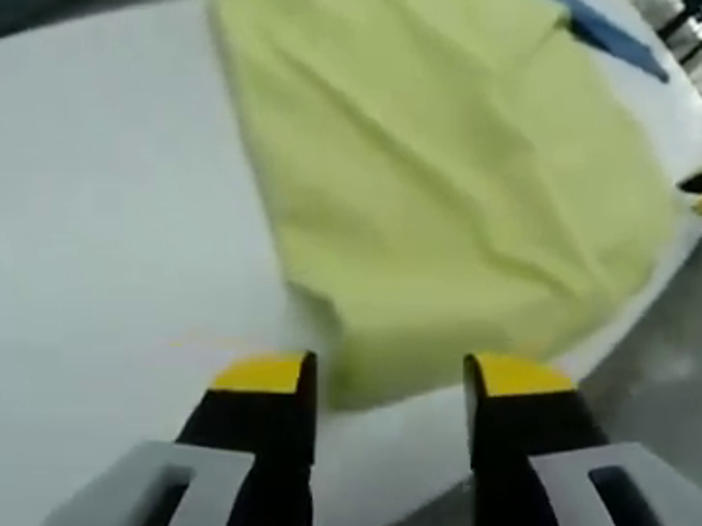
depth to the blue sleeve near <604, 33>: 37.6 cm
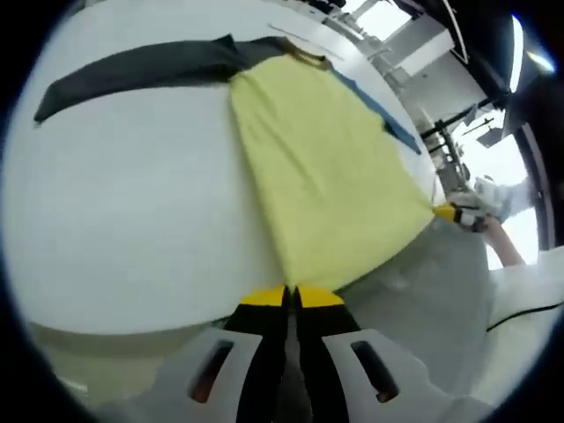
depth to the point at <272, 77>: 22.5 cm
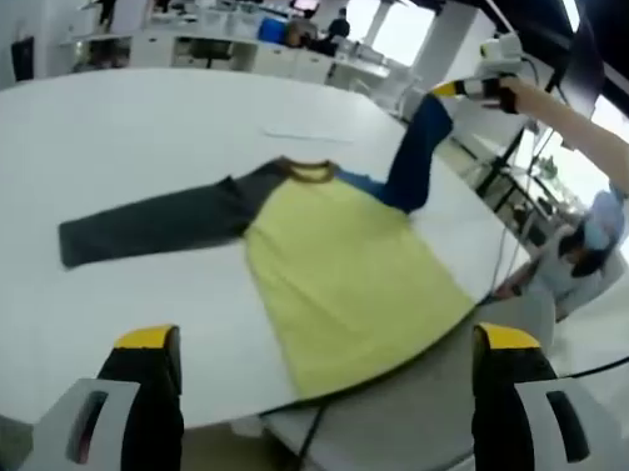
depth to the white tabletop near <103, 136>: 42.6 cm
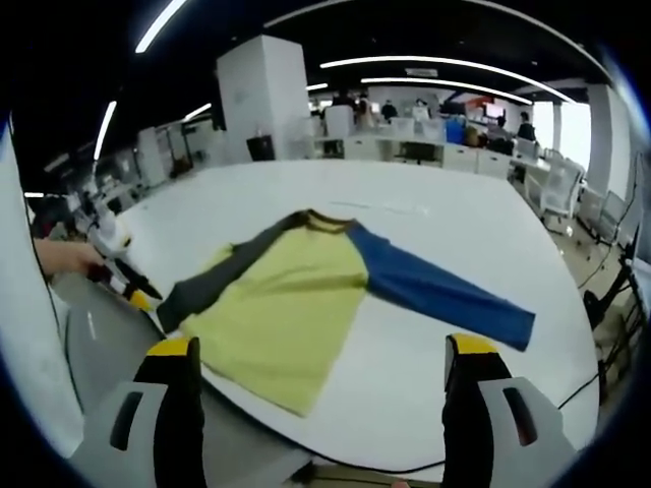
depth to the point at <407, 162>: 307.2 cm
